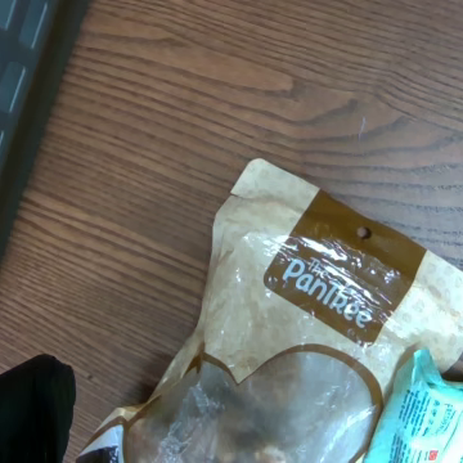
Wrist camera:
### If you spun the picture half a turn, which of the tan Panitee pouch seen at 332,296 or the teal packet seen at 423,432 would sit lower in the frame?
the tan Panitee pouch

### With a gradient filter shading the lower part of the frame, which of the tan Panitee pouch seen at 332,296 or the teal packet seen at 423,432 receives heavier shading?
the teal packet

### Excluding the object nearer the left edge of the view, which one remains, the tan Panitee pouch seen at 332,296 or the teal packet seen at 423,432?
the teal packet

### Suppose the teal packet seen at 423,432 gets towed away from the tan Panitee pouch seen at 332,296. Which side of the teal packet seen at 423,432 is at the back, right or left?
left

